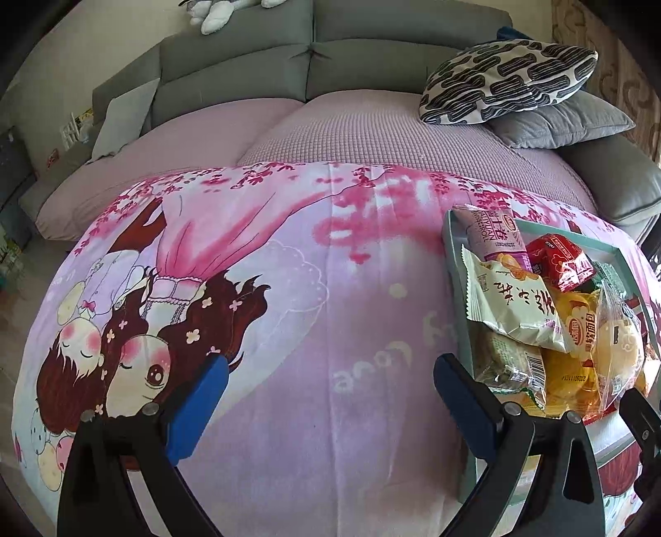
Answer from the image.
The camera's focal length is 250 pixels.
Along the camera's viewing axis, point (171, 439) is 0.055 metres out.
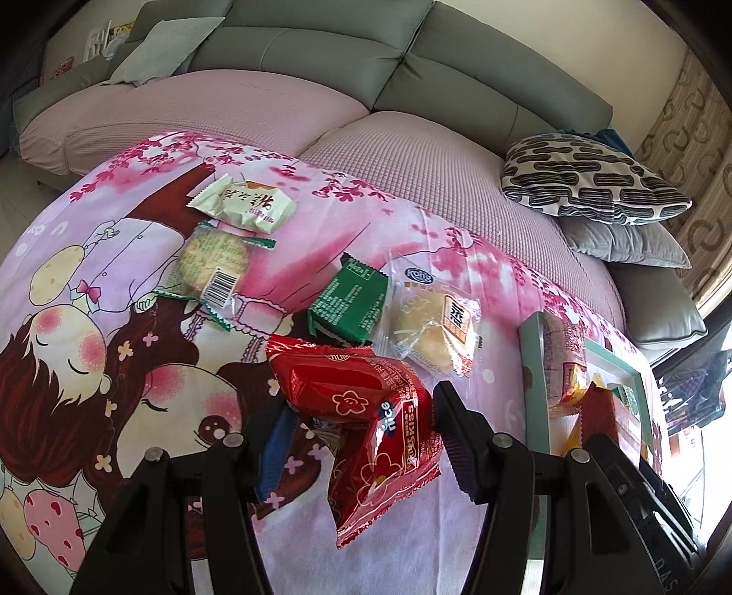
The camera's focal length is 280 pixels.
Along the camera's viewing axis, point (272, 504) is 0.123 metres out.
